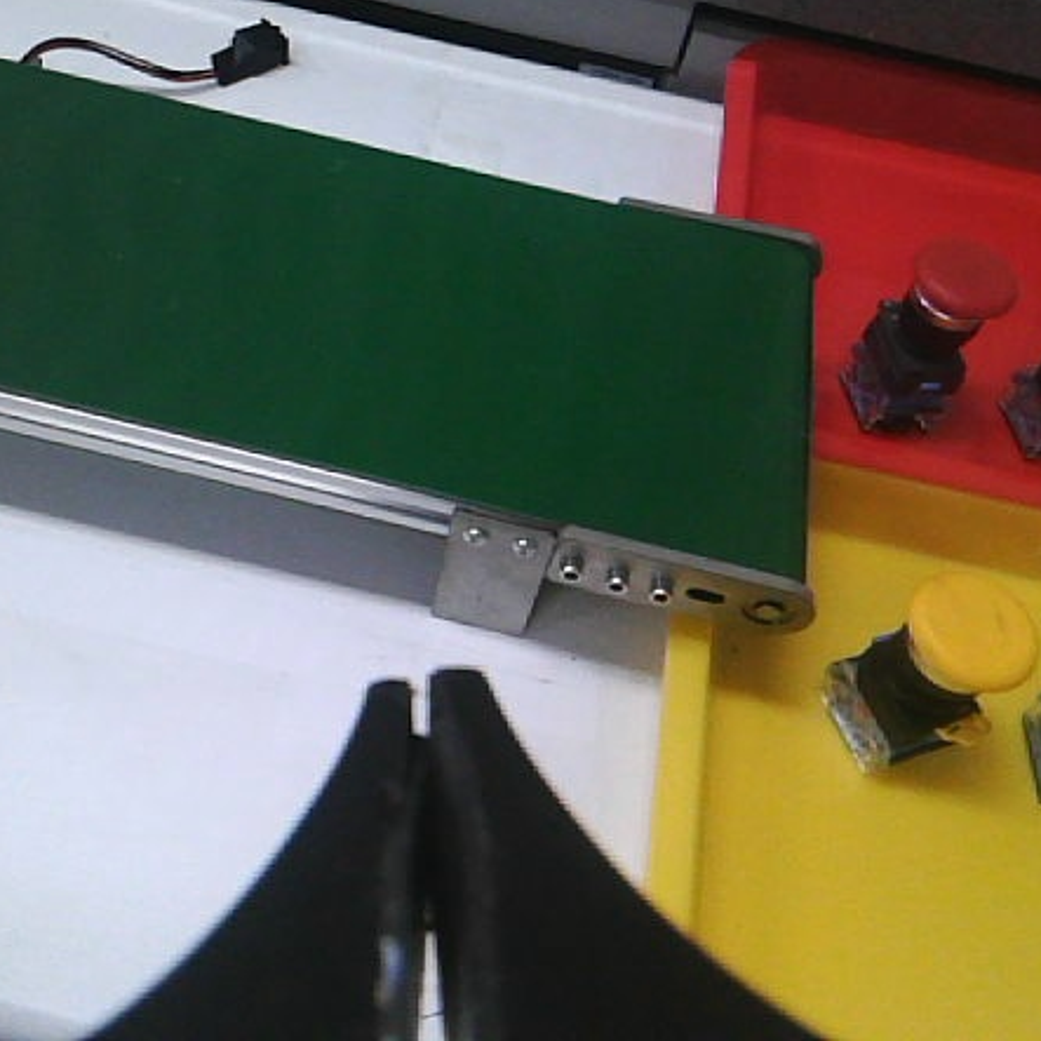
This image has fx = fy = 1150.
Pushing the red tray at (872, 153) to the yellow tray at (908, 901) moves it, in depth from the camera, closer
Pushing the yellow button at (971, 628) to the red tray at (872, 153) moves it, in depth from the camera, farther
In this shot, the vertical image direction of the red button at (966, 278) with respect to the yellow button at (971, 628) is up.
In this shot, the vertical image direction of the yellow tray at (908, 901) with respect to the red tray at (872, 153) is down.
